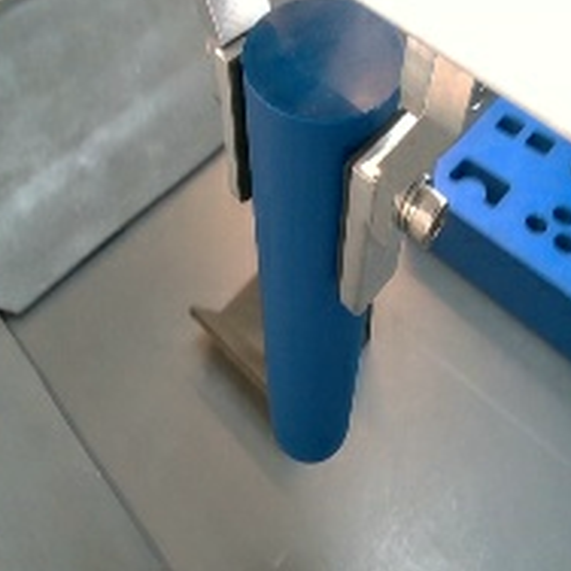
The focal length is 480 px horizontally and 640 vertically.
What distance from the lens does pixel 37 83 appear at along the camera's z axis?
507 millimetres

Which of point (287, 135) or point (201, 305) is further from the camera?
point (201, 305)

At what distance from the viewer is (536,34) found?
0.219 feet

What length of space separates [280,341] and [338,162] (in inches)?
2.47

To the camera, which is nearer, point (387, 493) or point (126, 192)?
point (387, 493)

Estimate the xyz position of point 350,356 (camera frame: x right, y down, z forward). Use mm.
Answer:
(24, 20, 175)

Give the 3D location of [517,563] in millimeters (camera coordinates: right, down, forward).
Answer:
(163, 146, 322)

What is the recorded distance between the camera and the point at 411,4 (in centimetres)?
7.9

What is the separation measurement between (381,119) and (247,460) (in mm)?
304

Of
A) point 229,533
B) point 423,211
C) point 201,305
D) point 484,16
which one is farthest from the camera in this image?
point 201,305

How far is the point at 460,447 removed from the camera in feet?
1.213

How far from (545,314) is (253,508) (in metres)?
0.272

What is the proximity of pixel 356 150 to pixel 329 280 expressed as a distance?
0.036 metres

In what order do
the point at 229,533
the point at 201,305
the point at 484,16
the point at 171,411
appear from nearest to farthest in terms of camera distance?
the point at 484,16 → the point at 229,533 → the point at 171,411 → the point at 201,305

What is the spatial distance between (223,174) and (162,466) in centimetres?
28.1

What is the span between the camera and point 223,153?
589 mm

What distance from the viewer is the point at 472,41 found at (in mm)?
73

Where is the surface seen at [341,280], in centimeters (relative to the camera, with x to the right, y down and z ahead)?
(1.6, -0.1, 13.6)

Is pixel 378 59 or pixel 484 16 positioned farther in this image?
pixel 378 59

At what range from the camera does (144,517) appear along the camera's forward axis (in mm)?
364

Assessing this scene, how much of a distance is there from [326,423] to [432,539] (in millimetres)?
192

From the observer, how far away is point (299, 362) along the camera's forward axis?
16.8 centimetres

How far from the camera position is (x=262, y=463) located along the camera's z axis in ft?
1.242
